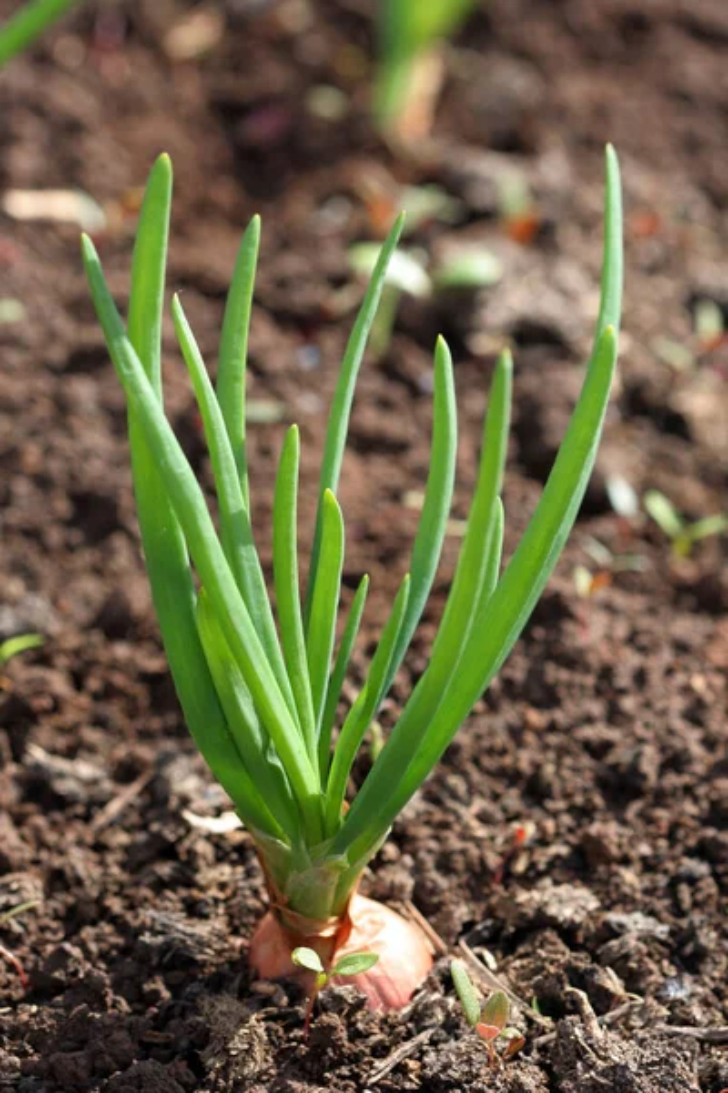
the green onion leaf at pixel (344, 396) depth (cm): 49.3
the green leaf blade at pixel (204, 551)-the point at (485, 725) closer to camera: green leaf blade at pixel (204, 551)
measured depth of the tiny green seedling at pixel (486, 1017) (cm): 49.0
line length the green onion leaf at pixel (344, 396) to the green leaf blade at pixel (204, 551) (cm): 6.4
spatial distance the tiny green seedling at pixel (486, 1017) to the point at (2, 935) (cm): 13.0
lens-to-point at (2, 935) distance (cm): 54.2
